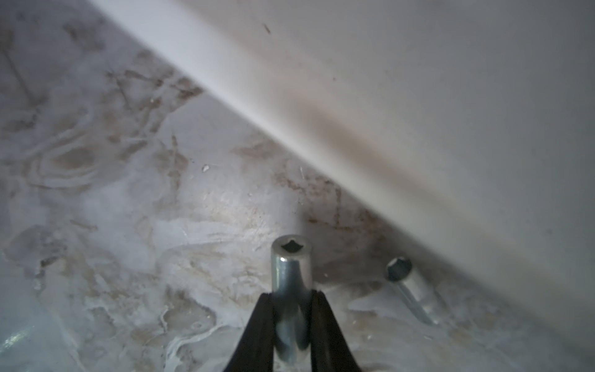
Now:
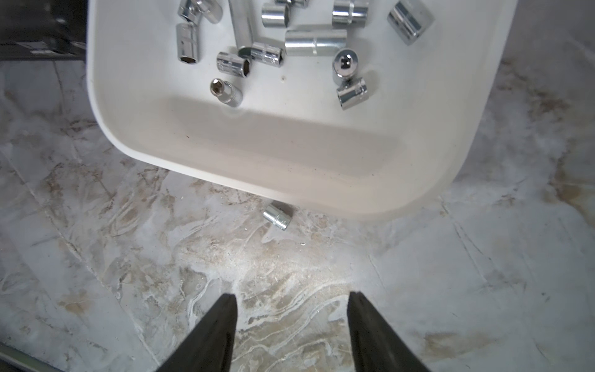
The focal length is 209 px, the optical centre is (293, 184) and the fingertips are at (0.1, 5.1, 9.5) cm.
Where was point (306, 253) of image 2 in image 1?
[426, 352]
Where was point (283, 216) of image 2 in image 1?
[429, 293]
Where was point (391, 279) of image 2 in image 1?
out of view
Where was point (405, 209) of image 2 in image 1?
out of view
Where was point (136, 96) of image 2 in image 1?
out of view
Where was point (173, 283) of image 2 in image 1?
[149, 304]
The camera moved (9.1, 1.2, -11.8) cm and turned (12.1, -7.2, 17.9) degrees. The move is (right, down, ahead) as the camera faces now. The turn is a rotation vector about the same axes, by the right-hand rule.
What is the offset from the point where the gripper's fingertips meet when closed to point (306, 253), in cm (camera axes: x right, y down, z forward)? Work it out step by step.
Match in image 1: (426, 352)
Lens distortion: small
With the camera's turn undone = (426, 352) rotated by (-12.1, 7.2, -17.9) degrees = (576, 393)
Parallax in x = 576 - 306 = 270 px
Pixels from centre = 576 - 293 = 283 px
Depth = (focal length · move right - pixels from centre · move ahead) / parallax = (209 · 9.1 - 283 · (-11.8)) / 270 = (1901.9 - (-3339.4)) / 270 = 5241.3 / 270 = 19.4 cm
Right of the camera ≈ 1.3 cm
Down from the camera ≈ 6.0 cm
From the fingertips = (right, down, depth) - fingertips = (1.3, 6.0, 19.4) - (0.1, 5.1, 9.5) = (1.2, 0.9, 9.9) cm
Would closing now pinch that exact spot? no
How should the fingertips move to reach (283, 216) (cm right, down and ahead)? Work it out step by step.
Match in image 1: (429, 293)
Lens distortion: small
With the camera's turn undone = (429, 293) rotated by (-12.1, 7.2, -17.9) degrees = (535, 306)
Parallax in x = 535 - 283 = 252 px
Pixels from centre = 535 - 293 = 242 px
Depth = (focal length · move right - pixels from centre · move ahead) / parallax = (209 · 9.1 - 242 · (-11.8)) / 252 = (1901.9 - (-2855.6)) / 252 = 4757.5 / 252 = 18.9 cm
Right of the camera ≈ -0.9 cm
Down from the camera ≈ 2.6 cm
From the fingertips = (right, down, depth) - fingertips = (-0.9, 2.6, 18.9) - (0.1, 5.1, 9.5) = (-1.0, -2.5, 9.4) cm
Would closing now pinch that exact spot? no
